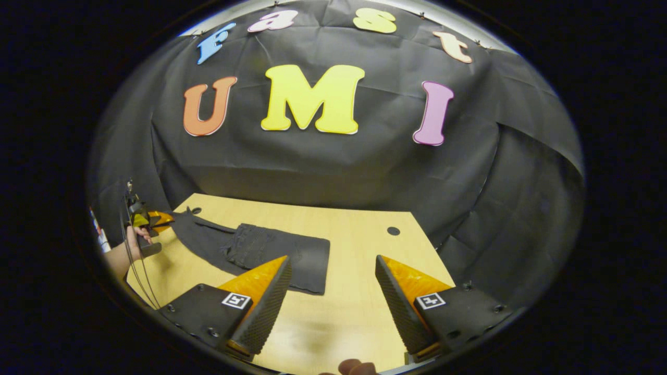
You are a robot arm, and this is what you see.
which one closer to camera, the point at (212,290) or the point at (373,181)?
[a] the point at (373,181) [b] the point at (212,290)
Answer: [b]
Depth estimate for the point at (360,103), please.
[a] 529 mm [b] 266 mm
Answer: [a]
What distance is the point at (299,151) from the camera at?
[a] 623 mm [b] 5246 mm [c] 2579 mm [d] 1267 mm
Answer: [a]
